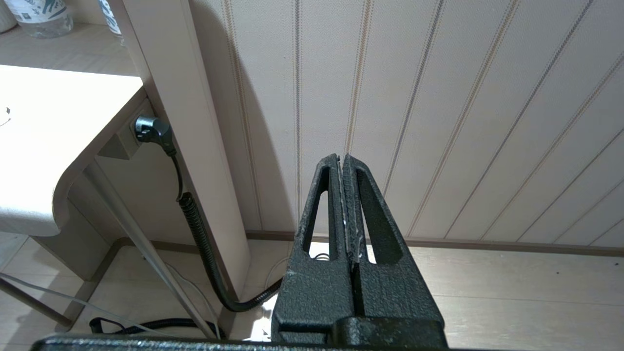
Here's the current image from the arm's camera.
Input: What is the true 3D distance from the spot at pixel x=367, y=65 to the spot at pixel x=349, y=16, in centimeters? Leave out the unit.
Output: 11
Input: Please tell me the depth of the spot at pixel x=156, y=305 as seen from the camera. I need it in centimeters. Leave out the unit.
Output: 106
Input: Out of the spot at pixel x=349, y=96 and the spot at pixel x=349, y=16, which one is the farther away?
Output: spot at pixel x=349, y=96
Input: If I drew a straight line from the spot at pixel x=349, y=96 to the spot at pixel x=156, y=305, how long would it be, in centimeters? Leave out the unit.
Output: 94
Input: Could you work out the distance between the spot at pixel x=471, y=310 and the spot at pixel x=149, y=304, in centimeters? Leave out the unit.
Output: 110
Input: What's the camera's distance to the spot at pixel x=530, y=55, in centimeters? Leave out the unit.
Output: 62
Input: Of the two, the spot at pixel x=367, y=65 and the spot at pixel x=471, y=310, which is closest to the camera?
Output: spot at pixel x=367, y=65
